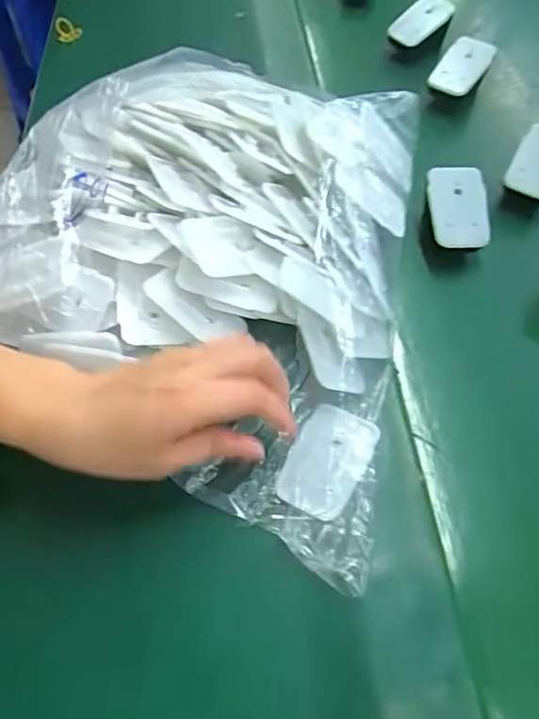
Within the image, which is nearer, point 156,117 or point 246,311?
point 246,311

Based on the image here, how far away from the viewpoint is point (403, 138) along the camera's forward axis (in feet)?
1.318

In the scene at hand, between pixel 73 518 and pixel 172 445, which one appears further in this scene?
pixel 73 518

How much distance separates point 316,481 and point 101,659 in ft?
0.479

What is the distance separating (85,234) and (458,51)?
1.217 feet

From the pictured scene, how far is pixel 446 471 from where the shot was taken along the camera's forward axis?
0.327 m

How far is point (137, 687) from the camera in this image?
267 mm

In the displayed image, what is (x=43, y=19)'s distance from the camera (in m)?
0.979

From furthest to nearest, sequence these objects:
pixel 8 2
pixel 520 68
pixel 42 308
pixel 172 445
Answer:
pixel 8 2
pixel 520 68
pixel 42 308
pixel 172 445

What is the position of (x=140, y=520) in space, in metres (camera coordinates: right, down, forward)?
(-0.075, 0.093, 0.304)

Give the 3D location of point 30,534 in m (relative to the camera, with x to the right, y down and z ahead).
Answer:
(-0.135, 0.098, 0.295)

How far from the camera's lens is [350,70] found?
733mm

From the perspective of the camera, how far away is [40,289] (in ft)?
1.092

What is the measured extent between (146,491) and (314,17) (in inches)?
26.50

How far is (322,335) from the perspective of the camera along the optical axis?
34.3cm

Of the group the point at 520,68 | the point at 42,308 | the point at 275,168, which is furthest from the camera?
the point at 520,68

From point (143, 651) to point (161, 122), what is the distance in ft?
1.138

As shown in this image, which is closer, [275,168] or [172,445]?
[172,445]

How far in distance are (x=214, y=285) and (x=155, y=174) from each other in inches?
4.00

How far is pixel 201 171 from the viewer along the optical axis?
0.379m

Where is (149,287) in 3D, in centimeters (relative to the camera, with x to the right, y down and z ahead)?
(-7.8, -4.7, 34.0)

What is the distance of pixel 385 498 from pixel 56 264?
25.1 cm

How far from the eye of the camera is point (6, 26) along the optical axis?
122.1 cm
